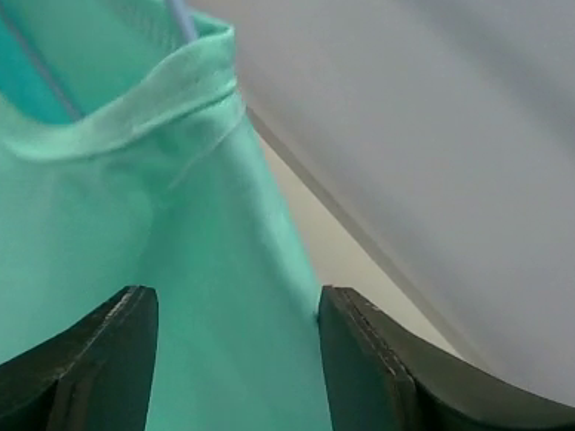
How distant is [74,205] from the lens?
0.552ft

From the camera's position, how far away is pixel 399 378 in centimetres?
8.5

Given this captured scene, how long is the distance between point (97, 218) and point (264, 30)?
53.8 cm

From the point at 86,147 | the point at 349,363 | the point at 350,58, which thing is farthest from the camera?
the point at 350,58

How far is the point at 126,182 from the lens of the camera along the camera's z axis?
15.8 cm

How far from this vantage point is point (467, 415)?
0.206ft

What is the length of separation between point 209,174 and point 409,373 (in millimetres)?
78

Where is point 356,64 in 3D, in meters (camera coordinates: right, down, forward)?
(0.070, -0.156, 0.610)

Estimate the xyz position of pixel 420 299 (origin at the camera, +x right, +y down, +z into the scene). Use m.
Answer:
(0.145, 0.093, 0.658)

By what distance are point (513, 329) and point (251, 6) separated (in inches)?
17.72

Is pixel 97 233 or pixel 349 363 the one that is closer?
pixel 349 363

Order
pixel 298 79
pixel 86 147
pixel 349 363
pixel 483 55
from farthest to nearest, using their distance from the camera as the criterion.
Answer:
pixel 298 79 → pixel 483 55 → pixel 86 147 → pixel 349 363

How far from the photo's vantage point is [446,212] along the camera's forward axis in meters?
0.618

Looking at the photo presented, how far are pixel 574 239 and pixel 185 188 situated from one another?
19.34 inches

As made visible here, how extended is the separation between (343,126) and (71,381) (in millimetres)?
589

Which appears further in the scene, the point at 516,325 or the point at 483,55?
the point at 516,325

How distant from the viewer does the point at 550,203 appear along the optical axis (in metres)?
0.551

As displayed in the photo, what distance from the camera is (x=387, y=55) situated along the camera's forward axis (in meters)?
0.586

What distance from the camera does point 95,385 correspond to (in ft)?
0.289

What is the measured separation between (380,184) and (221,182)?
0.521m

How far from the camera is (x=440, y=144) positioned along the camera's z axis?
591mm

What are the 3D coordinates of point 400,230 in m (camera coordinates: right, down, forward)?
(0.124, 0.016, 0.660)
